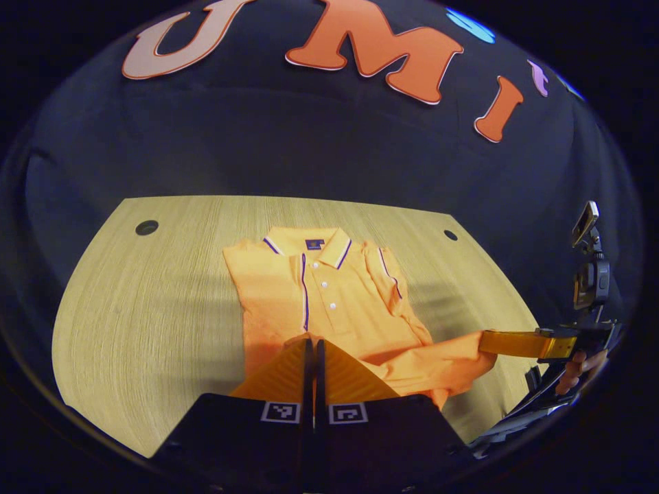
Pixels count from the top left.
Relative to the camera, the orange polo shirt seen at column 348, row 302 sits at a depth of 13.9 inches.
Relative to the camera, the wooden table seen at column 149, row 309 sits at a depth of 9.5 inches.
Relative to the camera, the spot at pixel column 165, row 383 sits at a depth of 6.5 inches.
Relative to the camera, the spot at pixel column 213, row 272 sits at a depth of 13.2 inches.
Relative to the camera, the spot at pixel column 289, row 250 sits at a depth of 16.3 inches.
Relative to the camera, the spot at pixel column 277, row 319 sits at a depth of 11.6 inches.
